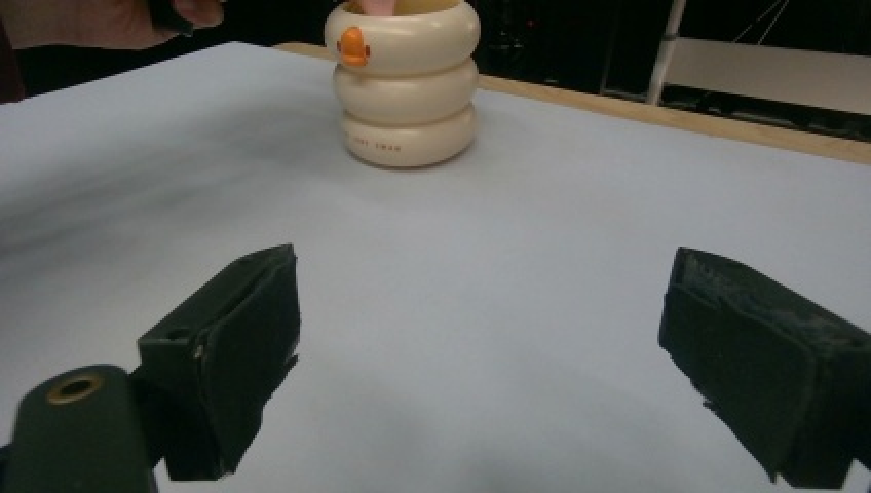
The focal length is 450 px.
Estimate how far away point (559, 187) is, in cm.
29.6
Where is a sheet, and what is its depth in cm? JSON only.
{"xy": [514, 268], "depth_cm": 23.4}
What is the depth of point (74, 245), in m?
0.26
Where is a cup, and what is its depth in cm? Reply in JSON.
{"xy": [405, 87], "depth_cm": 27.9}
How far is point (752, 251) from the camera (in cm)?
24.0
